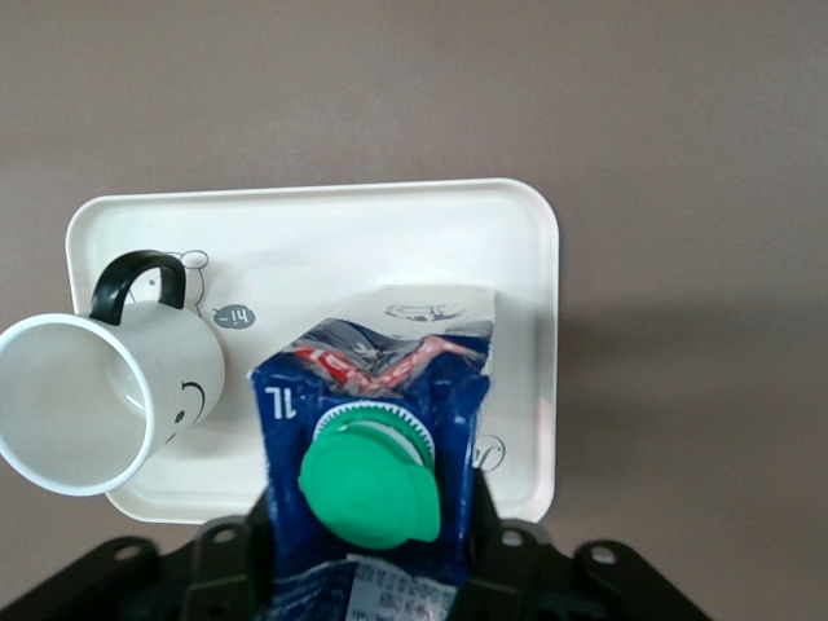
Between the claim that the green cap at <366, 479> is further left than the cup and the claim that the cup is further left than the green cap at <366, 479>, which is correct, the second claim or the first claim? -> the second claim
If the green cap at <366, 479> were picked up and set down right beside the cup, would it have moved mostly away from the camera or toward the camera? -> away from the camera
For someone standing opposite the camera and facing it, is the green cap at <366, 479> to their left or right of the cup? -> left
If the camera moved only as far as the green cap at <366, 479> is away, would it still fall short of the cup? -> yes
